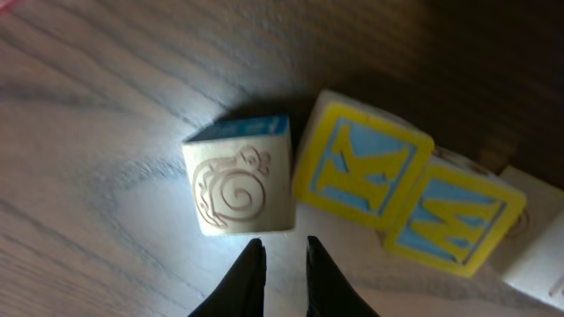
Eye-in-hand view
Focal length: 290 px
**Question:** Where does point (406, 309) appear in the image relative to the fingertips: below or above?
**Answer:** below

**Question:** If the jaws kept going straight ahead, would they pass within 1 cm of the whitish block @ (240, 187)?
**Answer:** nope

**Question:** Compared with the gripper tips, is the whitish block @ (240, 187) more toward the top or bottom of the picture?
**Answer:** top

